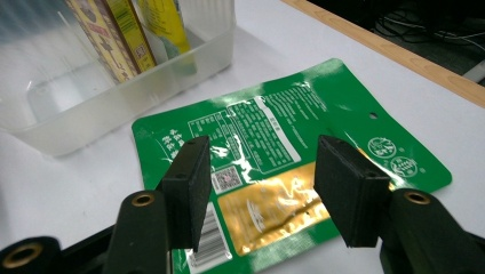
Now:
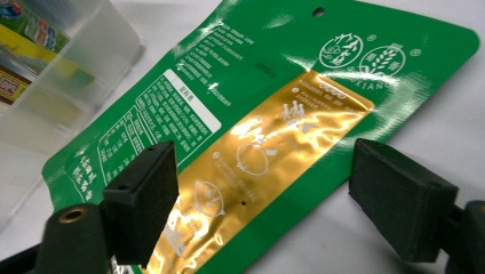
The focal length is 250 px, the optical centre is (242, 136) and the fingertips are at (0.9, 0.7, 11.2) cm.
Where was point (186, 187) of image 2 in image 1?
[271, 189]
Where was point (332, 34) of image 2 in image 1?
[378, 134]
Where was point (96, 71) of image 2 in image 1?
[200, 68]
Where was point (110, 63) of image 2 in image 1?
[209, 66]
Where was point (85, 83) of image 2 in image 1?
[188, 74]
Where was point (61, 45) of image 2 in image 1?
[192, 41]
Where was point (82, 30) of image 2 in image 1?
[215, 39]
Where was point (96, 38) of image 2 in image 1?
[217, 48]
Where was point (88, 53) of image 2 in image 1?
[205, 55]
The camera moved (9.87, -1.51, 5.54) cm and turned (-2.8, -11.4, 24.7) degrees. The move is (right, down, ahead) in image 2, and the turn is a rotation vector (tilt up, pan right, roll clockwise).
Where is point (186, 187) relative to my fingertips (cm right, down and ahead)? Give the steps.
Match in image 1: (271, 189)
Lens distortion: small
Corrected for the turn = (271, 189) rotated by (2.8, 11.4, -24.7) degrees = (340, 151)
Shift in x = 340 - 186 = 154 px
Pixels from centre = 340 - 242 = 98 px
Depth = (focal length * move right - pixels from centre * move ahead) / shift = (250 * 9.87 - 98 * 5.54) / 154 = (2467.5 - 542.92) / 154 = 1924.58 / 154 = 12.5 cm
Right of the camera = (x - centre x) * depth / focal length = (186 - 242) * 12.5 / 250 = -2.8 cm
Down from the camera = (y - centre y) * depth / focal length = (187 - 136) * 12.5 / 250 = 2.5 cm
Offset = (right, down, depth) - fingertips = (-2.8, 2.5, 12.5) - (0.9, 0.7, 11.2) = (-3.7, 1.8, 1.3) cm
Would closing now pinch that exact spot? no
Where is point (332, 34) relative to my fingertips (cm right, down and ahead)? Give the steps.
Match in image 1: (378, 134)
Lens distortion: small
Corrected for the turn = (378, 134) rotated by (2.8, 11.4, -24.7) degrees = (432, 44)
Shift in x = 432 - 332 = 100 px
Pixels from centre = 432 - 242 = 190 px
Depth = (focal length * move right - pixels from centre * move ahead) / shift = (250 * 9.87 - 190 * 5.54) / 100 = (2467.5 - 1052.6) / 100 = 1414.9 / 100 = 14.1 cm
Right of the camera = (x - centre x) * depth / focal length = (332 - 242) * 14.1 / 250 = 5.1 cm
Down from the camera = (y - centre y) * depth / focal length = (34 - 136) * 14.1 / 250 = -5.8 cm
Offset = (right, down, depth) - fingertips = (5.1, -5.8, 14.1) - (0.9, 0.7, 11.2) = (4.2, -6.5, 2.9) cm
Would closing now pinch that exact spot? no
